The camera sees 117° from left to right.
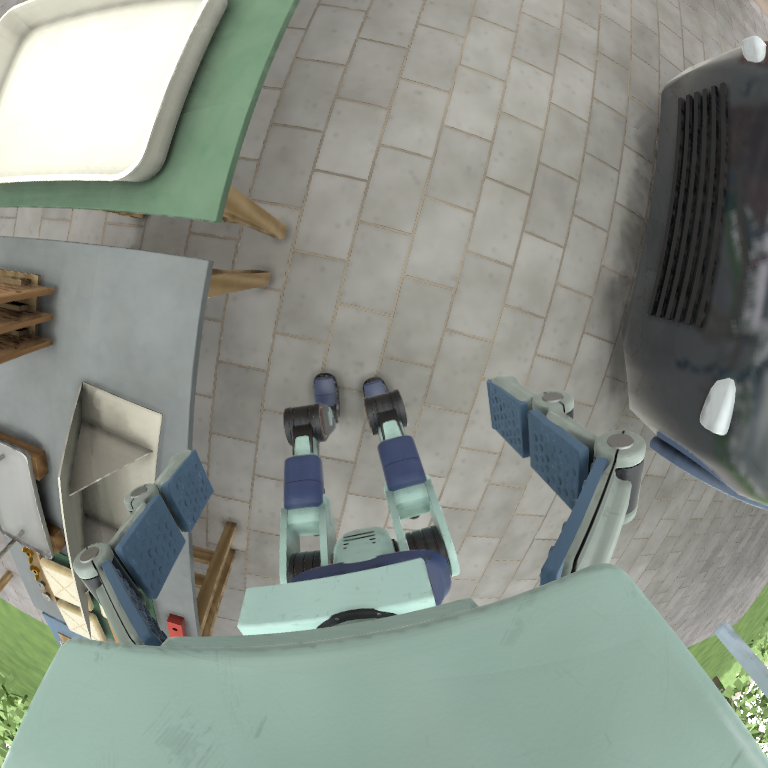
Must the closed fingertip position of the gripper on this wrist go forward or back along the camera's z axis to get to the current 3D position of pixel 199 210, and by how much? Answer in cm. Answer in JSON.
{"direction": "forward", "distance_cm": 29.3}

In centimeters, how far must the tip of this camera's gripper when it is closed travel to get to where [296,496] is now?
62.7

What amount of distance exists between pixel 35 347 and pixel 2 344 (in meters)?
0.07

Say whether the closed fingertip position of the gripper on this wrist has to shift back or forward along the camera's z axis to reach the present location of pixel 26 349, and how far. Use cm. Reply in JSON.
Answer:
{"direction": "forward", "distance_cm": 28.3}

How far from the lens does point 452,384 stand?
1.43 m

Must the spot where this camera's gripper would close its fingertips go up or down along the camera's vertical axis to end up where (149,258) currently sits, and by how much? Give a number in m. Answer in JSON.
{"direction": "up", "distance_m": 0.236}

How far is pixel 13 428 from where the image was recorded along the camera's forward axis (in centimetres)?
57.0

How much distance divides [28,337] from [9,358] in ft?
0.41

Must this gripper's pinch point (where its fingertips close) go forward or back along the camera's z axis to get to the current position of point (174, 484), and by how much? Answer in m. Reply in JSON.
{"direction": "back", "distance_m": 0.032}

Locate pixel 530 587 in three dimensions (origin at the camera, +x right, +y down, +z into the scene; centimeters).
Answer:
(85.2, 118.3, 185.8)

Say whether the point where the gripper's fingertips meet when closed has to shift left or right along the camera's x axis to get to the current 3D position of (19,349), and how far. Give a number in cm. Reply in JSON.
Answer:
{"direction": "left", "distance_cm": 61.9}

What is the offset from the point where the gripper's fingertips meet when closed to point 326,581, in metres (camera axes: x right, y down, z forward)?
(-0.062, 0.252, 0.309)

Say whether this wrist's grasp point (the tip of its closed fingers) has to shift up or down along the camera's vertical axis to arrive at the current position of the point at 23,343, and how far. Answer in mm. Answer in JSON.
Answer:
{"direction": "up", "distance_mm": 100}

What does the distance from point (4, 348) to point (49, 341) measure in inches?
4.06

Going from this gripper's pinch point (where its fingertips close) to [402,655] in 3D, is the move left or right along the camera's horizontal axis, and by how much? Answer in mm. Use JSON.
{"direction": "right", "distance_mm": 21}

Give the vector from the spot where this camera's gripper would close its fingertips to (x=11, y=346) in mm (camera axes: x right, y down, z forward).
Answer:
(-646, -92, 268)

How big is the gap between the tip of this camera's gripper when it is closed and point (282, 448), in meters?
1.35

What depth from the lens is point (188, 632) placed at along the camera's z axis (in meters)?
0.78

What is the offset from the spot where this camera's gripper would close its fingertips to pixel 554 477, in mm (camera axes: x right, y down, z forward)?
(76, 6, -52)

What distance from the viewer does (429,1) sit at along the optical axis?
0.95m
